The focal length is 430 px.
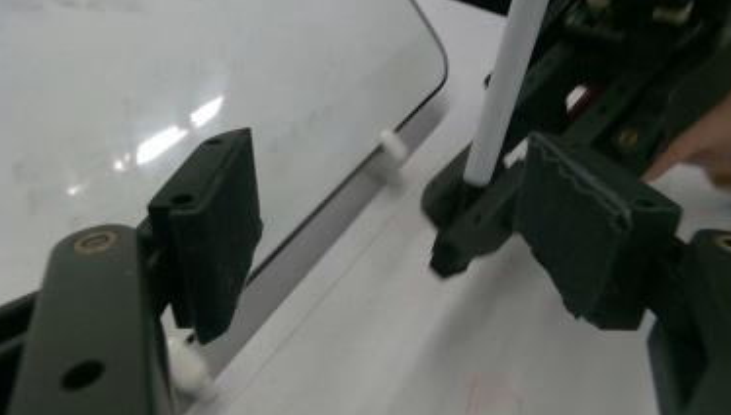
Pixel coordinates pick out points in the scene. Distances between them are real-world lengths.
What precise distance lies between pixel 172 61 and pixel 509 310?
214 mm

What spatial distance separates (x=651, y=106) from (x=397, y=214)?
15.6 centimetres

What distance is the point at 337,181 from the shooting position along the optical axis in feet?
0.796

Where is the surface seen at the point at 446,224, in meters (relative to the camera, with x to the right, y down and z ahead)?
(0.031, 0.006, 0.164)

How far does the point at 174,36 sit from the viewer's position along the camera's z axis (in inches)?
7.91

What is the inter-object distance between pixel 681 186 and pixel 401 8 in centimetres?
25.4

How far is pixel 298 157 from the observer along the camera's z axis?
0.752 feet

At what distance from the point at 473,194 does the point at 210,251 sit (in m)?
0.107

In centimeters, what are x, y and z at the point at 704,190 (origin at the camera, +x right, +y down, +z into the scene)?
(26.2, -1.3, 32.5)

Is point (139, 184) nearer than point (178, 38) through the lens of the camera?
Yes

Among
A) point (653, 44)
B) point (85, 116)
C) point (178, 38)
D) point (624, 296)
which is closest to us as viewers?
point (624, 296)

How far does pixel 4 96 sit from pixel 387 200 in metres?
0.198

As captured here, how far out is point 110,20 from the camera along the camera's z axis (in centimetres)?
18.4

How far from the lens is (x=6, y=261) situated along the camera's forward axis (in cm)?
14.7

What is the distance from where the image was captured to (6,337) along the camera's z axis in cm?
6.7

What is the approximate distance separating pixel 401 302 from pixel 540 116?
0.118 metres

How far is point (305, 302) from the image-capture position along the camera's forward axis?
22.7 centimetres

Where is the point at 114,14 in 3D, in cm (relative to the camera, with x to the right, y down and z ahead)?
(-11.2, -8.6, 18.6)

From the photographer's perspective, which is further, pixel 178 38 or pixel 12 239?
pixel 178 38

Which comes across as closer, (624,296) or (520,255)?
(624,296)

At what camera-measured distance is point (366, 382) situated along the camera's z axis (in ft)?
0.664

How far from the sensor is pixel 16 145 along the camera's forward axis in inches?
6.11

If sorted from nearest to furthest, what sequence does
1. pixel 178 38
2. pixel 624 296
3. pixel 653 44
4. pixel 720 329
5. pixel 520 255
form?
pixel 720 329 < pixel 624 296 < pixel 653 44 < pixel 178 38 < pixel 520 255
